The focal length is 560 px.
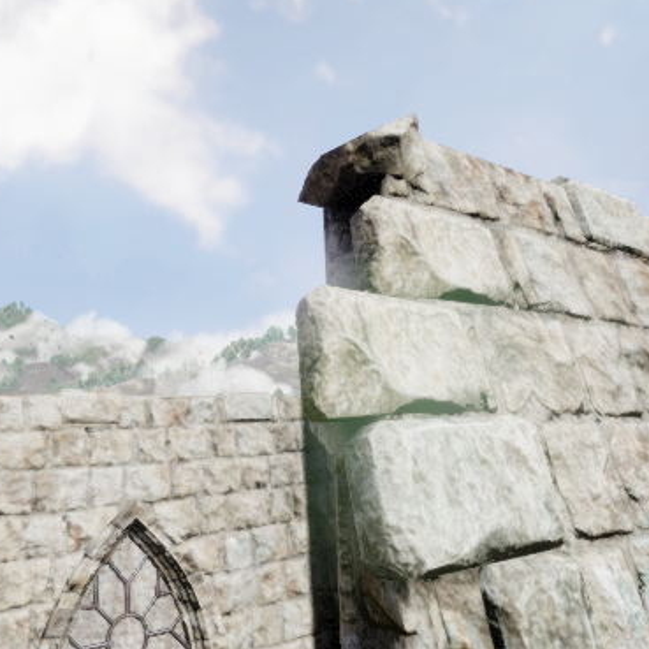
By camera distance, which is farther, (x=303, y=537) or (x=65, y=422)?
(x=303, y=537)

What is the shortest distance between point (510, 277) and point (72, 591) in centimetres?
568

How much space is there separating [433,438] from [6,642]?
5734 millimetres

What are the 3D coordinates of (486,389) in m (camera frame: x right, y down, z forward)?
(0.55, 0.21, 2.11)

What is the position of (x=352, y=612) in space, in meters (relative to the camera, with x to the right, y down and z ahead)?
(0.07, 0.85, 1.89)

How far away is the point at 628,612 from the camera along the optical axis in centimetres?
219

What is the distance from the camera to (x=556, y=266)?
9.04ft

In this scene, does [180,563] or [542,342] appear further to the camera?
[180,563]

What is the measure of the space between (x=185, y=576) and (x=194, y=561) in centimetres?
17

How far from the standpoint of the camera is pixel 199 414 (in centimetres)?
751

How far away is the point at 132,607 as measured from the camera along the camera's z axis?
27637 mm

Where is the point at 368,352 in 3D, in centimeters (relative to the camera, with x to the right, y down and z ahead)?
(12, 7, 172)

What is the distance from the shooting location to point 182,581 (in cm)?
685

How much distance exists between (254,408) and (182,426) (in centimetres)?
111

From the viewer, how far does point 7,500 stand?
230 inches

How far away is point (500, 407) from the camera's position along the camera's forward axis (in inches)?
83.9

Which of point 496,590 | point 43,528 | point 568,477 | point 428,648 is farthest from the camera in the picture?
point 43,528

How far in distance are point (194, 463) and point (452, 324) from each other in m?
5.89

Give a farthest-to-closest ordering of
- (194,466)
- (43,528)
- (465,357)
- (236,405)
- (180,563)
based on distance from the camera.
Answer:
(236,405)
(194,466)
(180,563)
(43,528)
(465,357)

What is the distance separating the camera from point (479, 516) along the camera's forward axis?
1774mm

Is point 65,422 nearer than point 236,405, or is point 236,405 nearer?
point 65,422

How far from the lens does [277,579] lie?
24.8ft

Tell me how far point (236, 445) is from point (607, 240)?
5.68 metres
